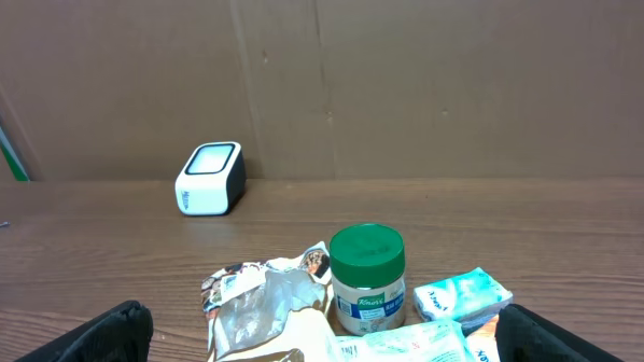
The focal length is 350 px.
Where's the jar at (366,247) relative to the claw, left or right?
Answer: right
Guess how far the jar at (366,247) is from the lens. [millimetres] Digits only.
Answer: 299
